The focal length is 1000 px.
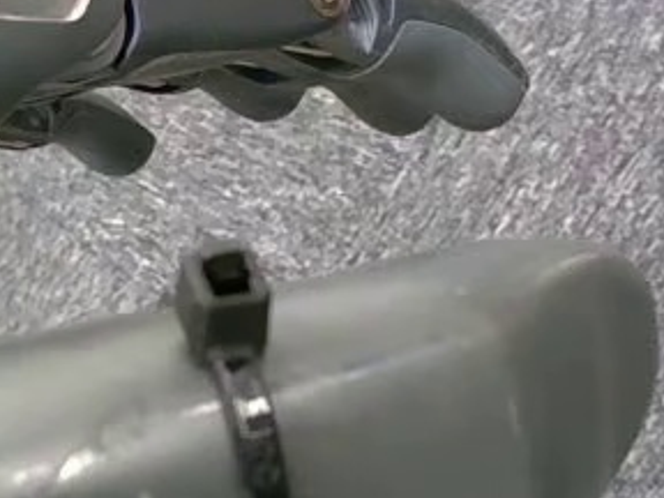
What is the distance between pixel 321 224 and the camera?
700 millimetres

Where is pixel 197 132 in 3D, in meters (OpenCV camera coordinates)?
(-0.107, -0.090, 0.787)

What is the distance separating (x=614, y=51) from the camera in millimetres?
646

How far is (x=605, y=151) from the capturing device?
62.3 cm

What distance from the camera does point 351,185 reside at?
702mm

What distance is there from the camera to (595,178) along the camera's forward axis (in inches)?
24.35

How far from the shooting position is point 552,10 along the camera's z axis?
26.69 inches

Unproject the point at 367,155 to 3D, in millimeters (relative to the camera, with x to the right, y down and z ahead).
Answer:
(23, -64, 704)

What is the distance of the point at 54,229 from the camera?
0.82 meters

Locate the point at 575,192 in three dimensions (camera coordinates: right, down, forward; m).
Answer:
(0.146, -0.033, 0.621)

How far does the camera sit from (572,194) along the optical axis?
2.040ft

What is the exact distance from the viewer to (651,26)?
64.1cm
